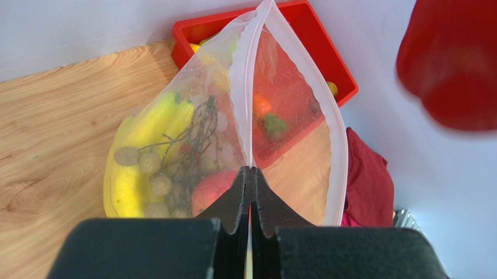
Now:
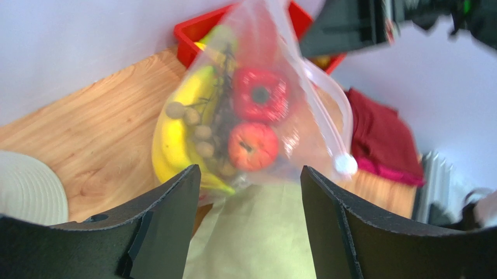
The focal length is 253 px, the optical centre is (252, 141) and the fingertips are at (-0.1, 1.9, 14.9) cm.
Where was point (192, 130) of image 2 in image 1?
[148, 181]
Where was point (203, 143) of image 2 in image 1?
[156, 205]
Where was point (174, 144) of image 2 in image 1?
[126, 198]
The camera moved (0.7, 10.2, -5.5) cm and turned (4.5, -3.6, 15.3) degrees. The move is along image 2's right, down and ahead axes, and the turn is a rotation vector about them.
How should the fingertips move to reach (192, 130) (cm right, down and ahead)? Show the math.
Match in image 1: (148, 181)
Lens distortion: small
With the camera's turn undone = (148, 181) rotated by (-4.5, 3.6, -15.3) degrees = (181, 224)
Disparity in y = 224 - 130 = 94 px
Pixels from centre = 224 - 141 = 83 px
Depth = (focal length * move down - pixels from centre * move ahead) / disparity = (253 * 10.2 - 83 * (-5.5)) / 94 = (2580.6 - (-456.5)) / 94 = 3037.1 / 94 = 32.3 cm
Right of the camera = (x - centre x) * depth / focal length = (192 - 252) * 32.3 / 253 = -7.7 cm
Down from the camera = (y - centre y) * depth / focal length = (130 - 141) * 32.3 / 253 = -1.4 cm
Offset = (right, down, depth) - fingertips = (-7.7, -1.4, 32.3) - (-0.1, 1.9, 14.9) = (-7.6, -3.3, 17.4) cm
Is that point where the fingertips would close? no
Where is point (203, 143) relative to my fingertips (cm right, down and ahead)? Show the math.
Match in image 1: (156, 205)
Lens distortion: small
With the camera's turn undone = (156, 205) rotated by (-4.5, 3.6, -15.3) degrees = (194, 246)
Disparity in y = 246 - 143 = 103 px
Pixels from centre = 246 - 141 = 105 px
Depth = (focal length * move down - pixels from centre * move ahead) / disparity = (253 * 10.2 - 105 * (-5.5)) / 103 = (2580.6 - (-577.5)) / 103 = 3158.1 / 103 = 30.7 cm
Right of the camera = (x - centre x) * depth / focal length = (203 - 252) * 30.7 / 253 = -5.9 cm
Down from the camera = (y - centre y) * depth / focal length = (143 - 141) * 30.7 / 253 = 0.2 cm
Offset = (right, down, depth) - fingertips = (-5.9, 0.2, 30.7) - (-0.1, 1.9, 14.9) = (-5.8, -1.7, 15.8) cm
Is that point where the fingertips would close? no
